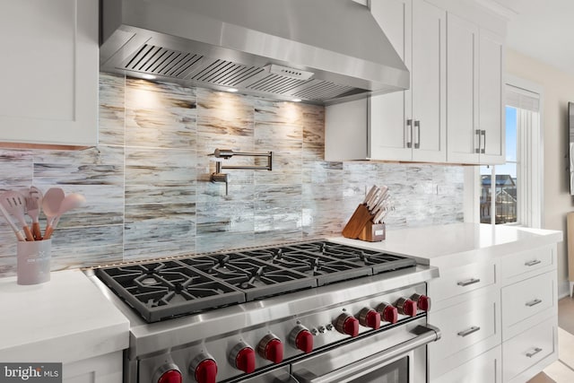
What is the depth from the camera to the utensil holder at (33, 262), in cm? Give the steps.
Edges: (34, 240), (34, 284)
Physical span across the view ≈ 14.1 cm
Span in pixels = 284 − 240 = 44 px
Focal length ≈ 400 px
Depth = focal length × physical span / span in pixels = 400 × 14.1 / 44 = 128.2 cm
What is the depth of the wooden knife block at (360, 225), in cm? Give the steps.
Edges: (341, 231), (385, 230)
Physical span across the view ≈ 24.3 cm
Span in pixels = √((385 − 341)² + (231 − 230)²) = 44 px
Depth = focal length × physical span / span in pixels = 400 × 24.3 / 44 = 220.9 cm
